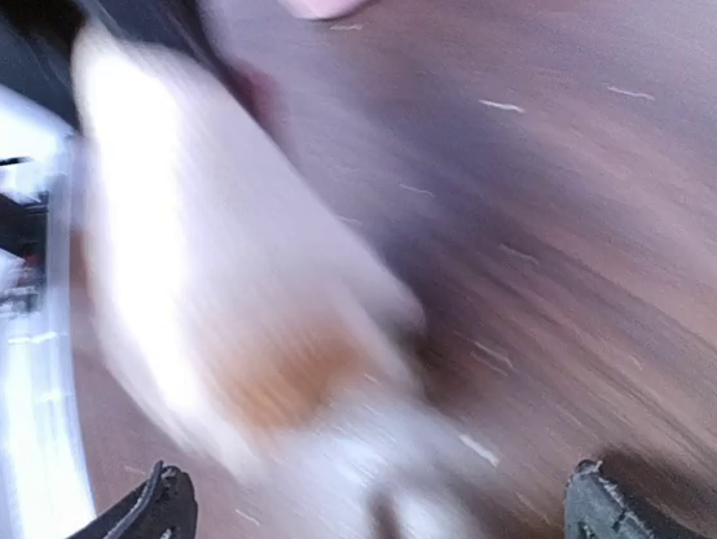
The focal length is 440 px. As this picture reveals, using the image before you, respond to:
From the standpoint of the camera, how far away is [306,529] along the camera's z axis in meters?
0.131

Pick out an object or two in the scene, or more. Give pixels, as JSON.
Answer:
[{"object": "socks", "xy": [211, 305]}]

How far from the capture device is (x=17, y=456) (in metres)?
0.278

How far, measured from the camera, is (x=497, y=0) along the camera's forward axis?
0.175 metres

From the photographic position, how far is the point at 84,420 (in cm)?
23.1

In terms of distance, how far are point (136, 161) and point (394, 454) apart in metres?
0.106

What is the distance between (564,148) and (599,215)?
2.8 centimetres

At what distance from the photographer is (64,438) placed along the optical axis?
9.44 inches

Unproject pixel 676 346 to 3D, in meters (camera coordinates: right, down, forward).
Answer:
(0.084, 0.021, 0.094)

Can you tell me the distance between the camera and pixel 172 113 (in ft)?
0.235

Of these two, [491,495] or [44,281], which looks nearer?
[491,495]

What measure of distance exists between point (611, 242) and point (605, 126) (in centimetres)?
4.3

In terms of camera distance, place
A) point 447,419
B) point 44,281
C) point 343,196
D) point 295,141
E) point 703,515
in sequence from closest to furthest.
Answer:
point 703,515 → point 447,419 → point 343,196 → point 295,141 → point 44,281

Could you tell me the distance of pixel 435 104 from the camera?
170 millimetres

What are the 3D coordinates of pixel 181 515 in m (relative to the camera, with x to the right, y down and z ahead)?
(-0.042, 0.058, 0.087)

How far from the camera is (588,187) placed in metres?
0.123

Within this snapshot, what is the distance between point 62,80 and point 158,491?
8.7 cm

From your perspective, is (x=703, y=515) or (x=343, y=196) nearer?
(x=703, y=515)
